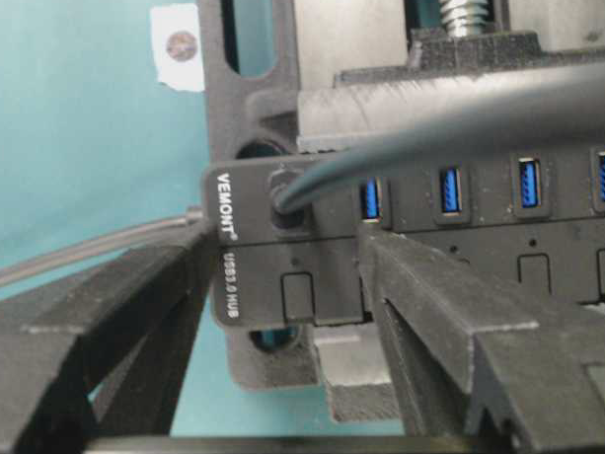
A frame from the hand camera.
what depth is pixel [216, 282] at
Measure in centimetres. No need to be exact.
17 centimetres

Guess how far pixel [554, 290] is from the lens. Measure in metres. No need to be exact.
0.17 metres

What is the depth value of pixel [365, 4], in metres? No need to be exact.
0.19 metres

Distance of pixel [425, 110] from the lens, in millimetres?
169 millimetres

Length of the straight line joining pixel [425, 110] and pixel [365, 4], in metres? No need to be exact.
0.05 metres

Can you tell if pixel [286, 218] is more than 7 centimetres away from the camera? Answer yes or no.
yes

